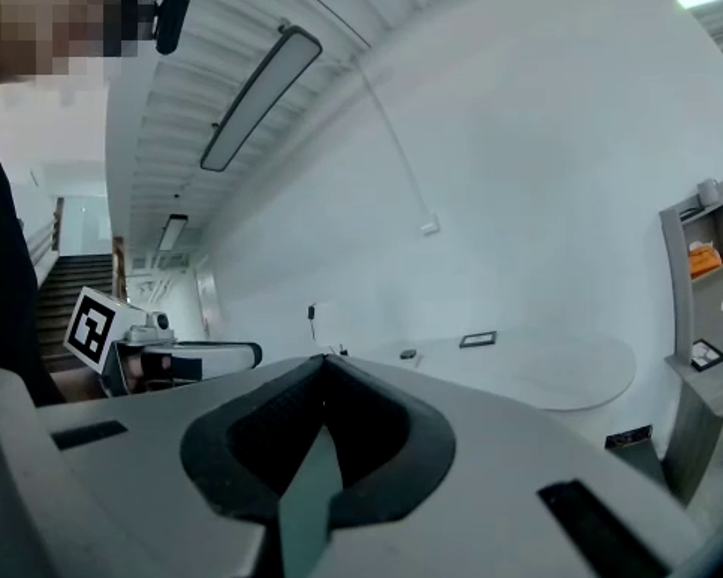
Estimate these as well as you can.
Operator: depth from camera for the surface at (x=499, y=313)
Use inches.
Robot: 38.3 in
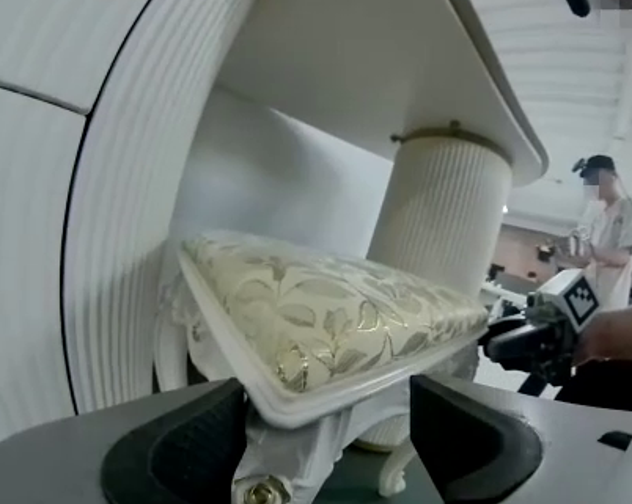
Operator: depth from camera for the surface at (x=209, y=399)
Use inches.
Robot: 2.4 in
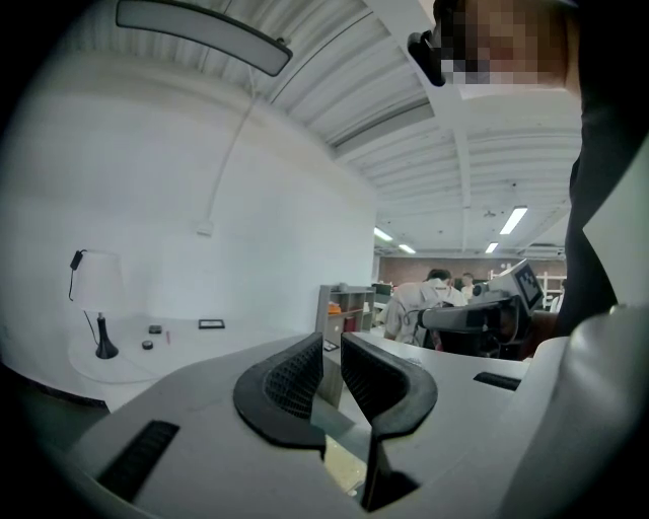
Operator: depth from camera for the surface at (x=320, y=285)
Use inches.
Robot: 56.9 in
